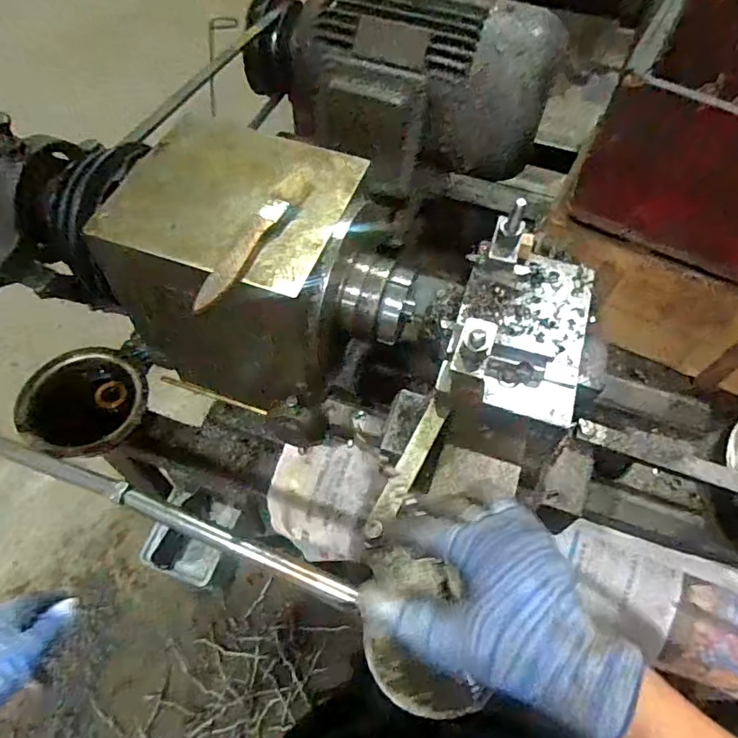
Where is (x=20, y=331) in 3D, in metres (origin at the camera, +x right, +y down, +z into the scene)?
(-0.949, -0.103, 1.462)

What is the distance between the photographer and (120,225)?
0.402 meters

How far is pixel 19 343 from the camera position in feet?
4.823

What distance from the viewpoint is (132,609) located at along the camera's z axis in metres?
1.253

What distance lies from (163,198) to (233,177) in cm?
5.9

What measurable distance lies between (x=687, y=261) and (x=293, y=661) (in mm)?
1056

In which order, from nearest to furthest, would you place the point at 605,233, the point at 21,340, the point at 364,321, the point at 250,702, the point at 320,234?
the point at 320,234
the point at 364,321
the point at 605,233
the point at 250,702
the point at 21,340

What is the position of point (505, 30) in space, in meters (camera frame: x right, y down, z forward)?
(0.149, -0.369, 0.587)

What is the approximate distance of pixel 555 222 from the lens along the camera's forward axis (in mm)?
618

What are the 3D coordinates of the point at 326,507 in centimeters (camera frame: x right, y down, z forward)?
(-4.7, 15.2, 58.9)

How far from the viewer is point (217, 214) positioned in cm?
41.7

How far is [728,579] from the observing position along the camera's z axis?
53.7 cm

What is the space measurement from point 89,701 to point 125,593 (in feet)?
0.717

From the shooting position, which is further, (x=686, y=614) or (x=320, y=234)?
(x=686, y=614)

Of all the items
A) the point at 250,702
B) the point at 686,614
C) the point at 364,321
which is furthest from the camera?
the point at 250,702

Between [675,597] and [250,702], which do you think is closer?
[675,597]

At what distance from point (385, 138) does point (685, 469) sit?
0.452 metres

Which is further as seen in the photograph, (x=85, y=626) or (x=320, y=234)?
(x=85, y=626)

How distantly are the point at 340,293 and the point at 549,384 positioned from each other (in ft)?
0.626

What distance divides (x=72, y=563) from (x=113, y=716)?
1.140ft

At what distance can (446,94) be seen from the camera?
0.595 meters

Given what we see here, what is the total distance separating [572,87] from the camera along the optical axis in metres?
1.098

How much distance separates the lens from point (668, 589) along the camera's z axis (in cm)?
52.8
